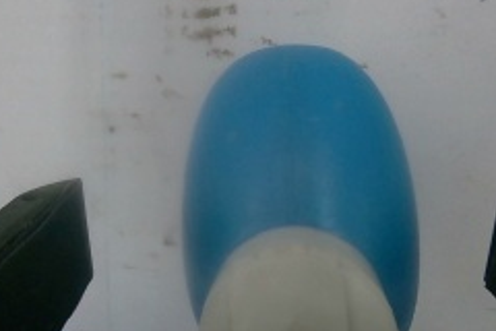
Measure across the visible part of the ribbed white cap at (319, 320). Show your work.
True size ≈ 3.2 cm
Edges: (199, 320), (393, 320)
Size in the image = 393 - 199 = 194 px
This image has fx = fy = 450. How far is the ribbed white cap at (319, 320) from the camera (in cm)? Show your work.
Distance from the camera = focal length × true size / size in the image = 450 × 3.2 / 194 = 7.4 cm
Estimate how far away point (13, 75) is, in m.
0.265
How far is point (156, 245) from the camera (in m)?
0.278
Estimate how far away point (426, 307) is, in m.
0.266
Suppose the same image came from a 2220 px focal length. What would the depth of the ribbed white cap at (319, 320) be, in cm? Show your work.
Distance from the camera = focal length × true size / size in the image = 2220 × 3.2 / 194 = 36.6 cm
